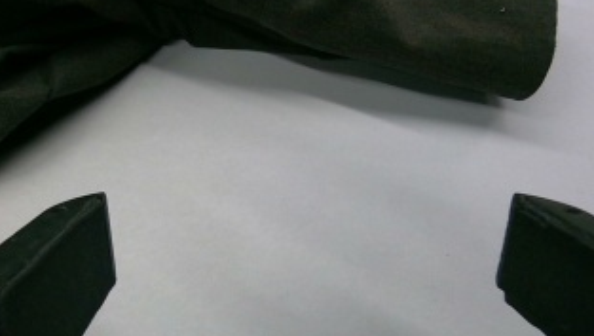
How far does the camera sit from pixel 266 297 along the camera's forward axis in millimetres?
133

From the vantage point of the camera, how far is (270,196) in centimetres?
16.0

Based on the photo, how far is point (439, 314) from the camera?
132 millimetres

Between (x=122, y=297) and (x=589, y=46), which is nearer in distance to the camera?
(x=122, y=297)

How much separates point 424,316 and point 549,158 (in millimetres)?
96

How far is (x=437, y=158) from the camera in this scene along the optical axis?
0.177m

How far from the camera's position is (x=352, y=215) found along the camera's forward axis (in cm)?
15.6

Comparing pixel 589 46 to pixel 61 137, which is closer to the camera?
pixel 61 137

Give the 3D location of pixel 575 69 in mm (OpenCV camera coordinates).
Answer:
(143, -51, 223)

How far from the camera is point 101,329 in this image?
0.122 meters

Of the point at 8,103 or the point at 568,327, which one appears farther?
the point at 8,103

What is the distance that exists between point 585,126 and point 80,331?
0.701ft

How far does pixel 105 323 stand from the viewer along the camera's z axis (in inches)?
4.85

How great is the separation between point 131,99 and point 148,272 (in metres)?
0.096

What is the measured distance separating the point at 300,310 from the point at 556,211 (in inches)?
3.11

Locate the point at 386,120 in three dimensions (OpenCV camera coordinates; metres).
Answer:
(0.040, -0.022, 0.192)

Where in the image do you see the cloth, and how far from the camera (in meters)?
[57, 50], 0.180 meters

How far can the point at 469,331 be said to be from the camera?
0.422 ft
